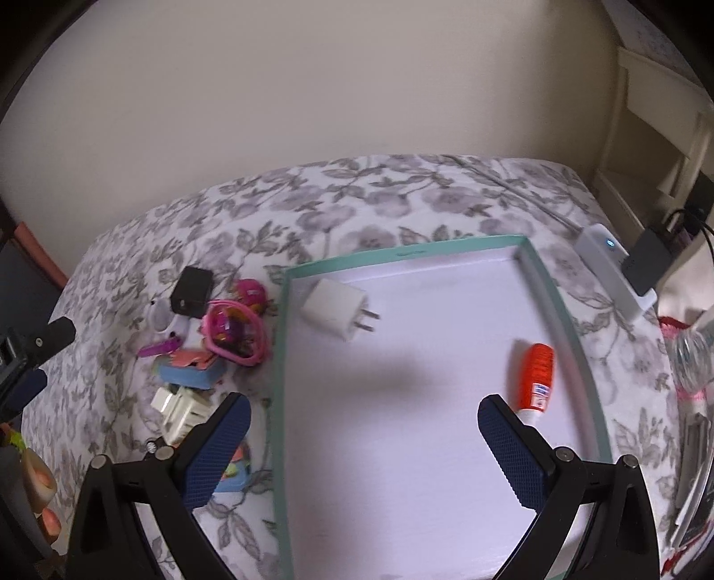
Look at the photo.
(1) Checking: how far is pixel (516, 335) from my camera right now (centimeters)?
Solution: Somewhere near 20.3 cm.
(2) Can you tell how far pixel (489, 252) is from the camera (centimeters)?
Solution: Around 24.0 cm.
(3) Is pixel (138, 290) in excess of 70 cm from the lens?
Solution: No.
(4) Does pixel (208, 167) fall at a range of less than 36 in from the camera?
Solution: Yes.
